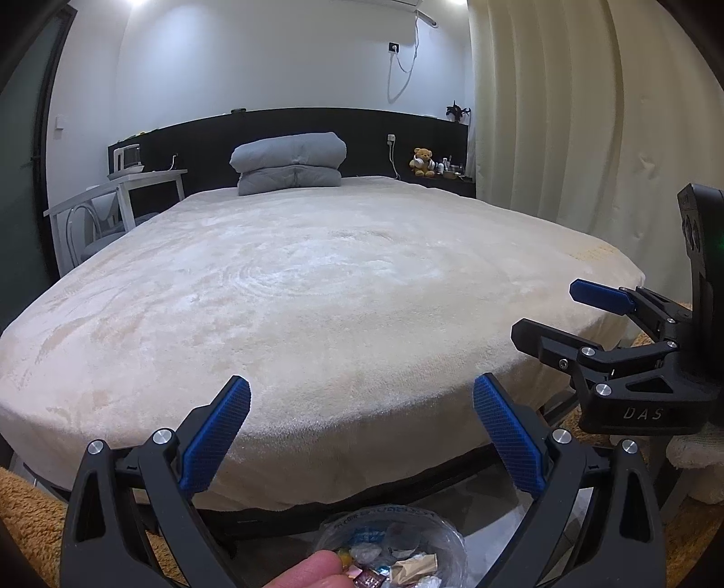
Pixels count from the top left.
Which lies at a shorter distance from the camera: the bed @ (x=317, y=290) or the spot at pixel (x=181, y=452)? the spot at pixel (x=181, y=452)
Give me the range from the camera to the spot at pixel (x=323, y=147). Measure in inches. approximately 57.6 in
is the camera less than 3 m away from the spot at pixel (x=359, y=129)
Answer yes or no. yes
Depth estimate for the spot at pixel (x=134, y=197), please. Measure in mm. approximately 1463 mm
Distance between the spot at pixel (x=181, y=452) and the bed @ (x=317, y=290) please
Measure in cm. approximately 25.9 cm
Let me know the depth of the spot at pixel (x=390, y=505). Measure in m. approximately 0.362 m
